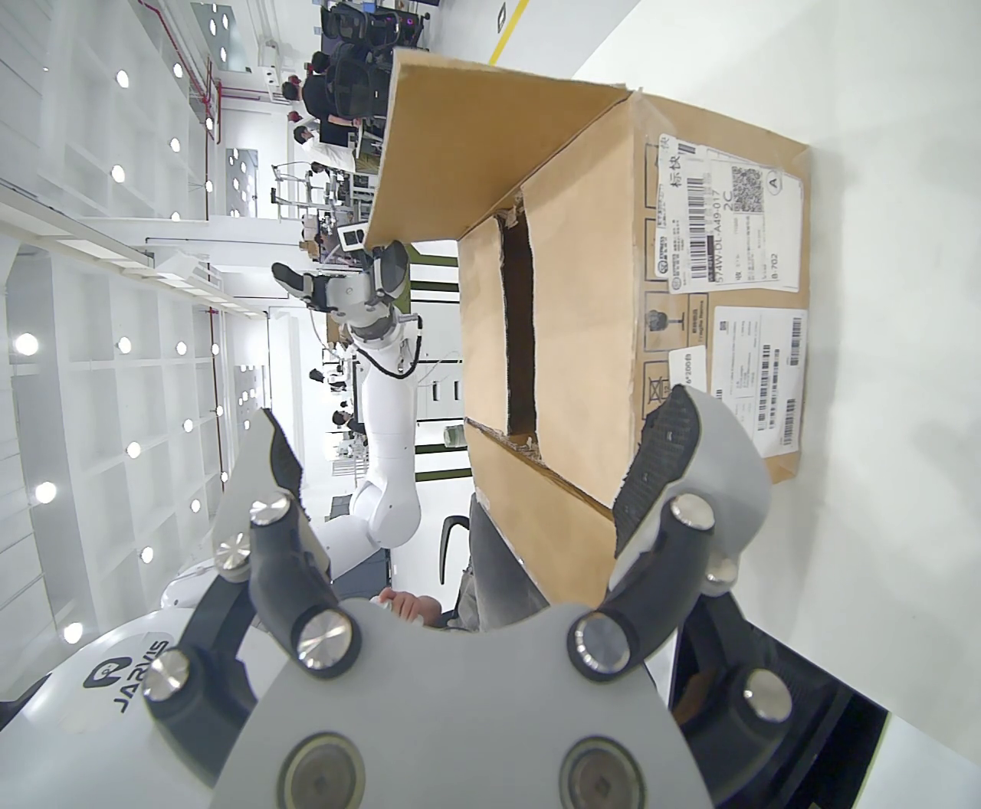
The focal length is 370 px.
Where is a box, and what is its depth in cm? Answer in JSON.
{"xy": [591, 304], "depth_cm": 22.7}
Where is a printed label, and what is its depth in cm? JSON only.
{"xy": [757, 346], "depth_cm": 22.9}
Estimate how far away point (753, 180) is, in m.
0.212
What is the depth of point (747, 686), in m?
0.054
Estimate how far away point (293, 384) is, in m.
6.628
